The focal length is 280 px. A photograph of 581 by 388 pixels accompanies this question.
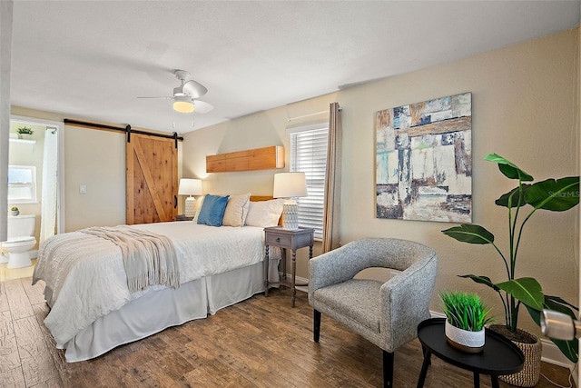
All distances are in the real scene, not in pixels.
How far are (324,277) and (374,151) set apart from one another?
1467mm

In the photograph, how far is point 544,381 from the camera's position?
5.98 feet

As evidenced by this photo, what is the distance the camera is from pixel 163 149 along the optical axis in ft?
17.6

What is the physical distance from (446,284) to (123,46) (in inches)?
135

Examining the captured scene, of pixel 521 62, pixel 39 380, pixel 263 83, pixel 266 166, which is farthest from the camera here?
pixel 266 166

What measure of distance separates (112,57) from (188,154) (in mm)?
3153

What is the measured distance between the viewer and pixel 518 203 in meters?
1.82

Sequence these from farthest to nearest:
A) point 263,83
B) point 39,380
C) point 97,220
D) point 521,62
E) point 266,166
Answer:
point 97,220 > point 266,166 > point 263,83 > point 521,62 > point 39,380

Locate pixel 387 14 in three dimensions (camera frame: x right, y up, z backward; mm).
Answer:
(642, 1193, -1835)

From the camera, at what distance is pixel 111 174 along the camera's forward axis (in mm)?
4758

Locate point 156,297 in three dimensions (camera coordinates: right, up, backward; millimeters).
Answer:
(-1176, -909, -2428)

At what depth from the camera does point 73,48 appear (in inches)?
89.5

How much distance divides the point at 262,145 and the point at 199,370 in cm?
291

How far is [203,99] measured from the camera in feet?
11.7

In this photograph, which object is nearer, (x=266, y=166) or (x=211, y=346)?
(x=211, y=346)

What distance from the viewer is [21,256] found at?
425 centimetres

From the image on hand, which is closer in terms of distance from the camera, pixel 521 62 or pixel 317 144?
pixel 521 62

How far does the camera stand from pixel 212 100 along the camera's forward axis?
357 cm

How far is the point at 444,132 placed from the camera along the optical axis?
2.47m

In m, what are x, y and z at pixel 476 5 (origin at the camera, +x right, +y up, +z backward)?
(1.18, 1.19, -1.75)

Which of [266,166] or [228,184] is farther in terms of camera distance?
[228,184]

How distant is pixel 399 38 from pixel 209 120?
131 inches

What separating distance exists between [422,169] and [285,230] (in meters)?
1.52
